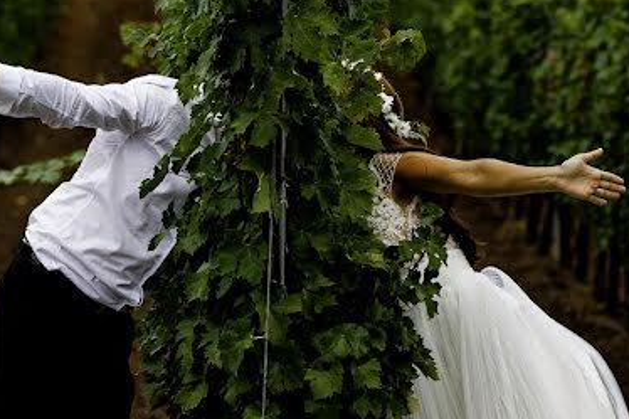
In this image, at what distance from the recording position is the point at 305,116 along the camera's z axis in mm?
4369

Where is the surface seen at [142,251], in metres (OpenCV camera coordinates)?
(-0.52, 0.13, 4.59)

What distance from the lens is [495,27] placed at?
15215 millimetres

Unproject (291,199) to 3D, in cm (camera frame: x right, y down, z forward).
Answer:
(-7, -3, 443)

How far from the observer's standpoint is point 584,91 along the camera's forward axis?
1206cm

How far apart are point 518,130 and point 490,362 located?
9.47m

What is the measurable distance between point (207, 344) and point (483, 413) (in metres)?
0.95

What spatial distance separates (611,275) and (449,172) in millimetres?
7806

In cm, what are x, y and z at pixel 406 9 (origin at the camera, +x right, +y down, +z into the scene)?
(142, -310, 2398)

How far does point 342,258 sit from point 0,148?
16.6m

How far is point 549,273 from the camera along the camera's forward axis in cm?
1376

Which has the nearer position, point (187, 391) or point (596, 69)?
point (187, 391)

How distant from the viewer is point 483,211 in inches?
656

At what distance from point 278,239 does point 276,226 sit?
0.04m

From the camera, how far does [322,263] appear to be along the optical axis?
4428 mm

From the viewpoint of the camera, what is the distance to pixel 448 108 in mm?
19060

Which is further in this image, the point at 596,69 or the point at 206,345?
the point at 596,69

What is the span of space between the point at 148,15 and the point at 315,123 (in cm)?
2486

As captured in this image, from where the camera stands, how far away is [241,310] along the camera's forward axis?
4.44 m

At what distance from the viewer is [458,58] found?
17013mm
